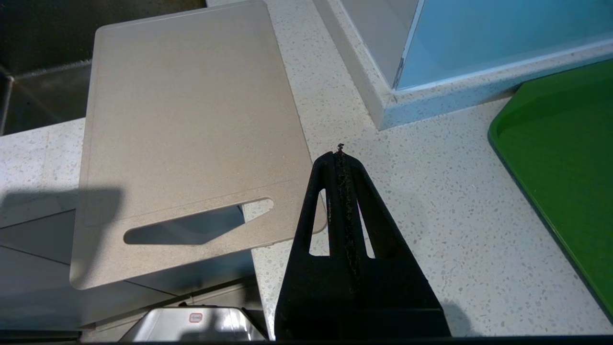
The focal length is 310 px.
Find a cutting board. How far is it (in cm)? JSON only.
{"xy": [194, 143], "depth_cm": 36.7}
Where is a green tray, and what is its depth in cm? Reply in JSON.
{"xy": [552, 125], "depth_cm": 37.3}
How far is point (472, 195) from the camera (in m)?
0.332
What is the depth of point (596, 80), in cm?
36.9
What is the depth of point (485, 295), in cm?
28.4
